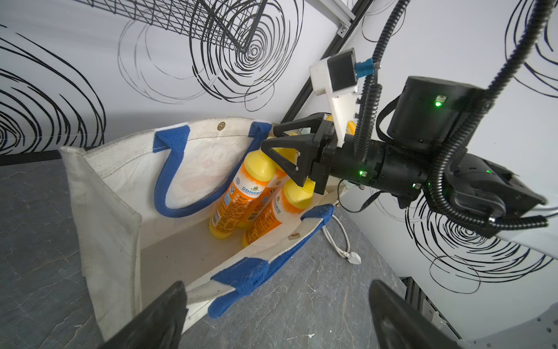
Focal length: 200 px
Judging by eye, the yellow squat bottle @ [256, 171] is 0.29 m from the camera.
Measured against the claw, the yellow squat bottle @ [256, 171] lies left.
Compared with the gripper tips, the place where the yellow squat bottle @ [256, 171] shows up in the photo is higher.
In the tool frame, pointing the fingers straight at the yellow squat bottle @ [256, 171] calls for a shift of 0.03 m to the left and 0.04 m down.
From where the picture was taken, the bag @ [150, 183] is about 0.24 m away.
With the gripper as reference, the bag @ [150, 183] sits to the left.
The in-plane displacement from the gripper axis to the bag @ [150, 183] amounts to 0.16 m to the left and 0.03 m down.
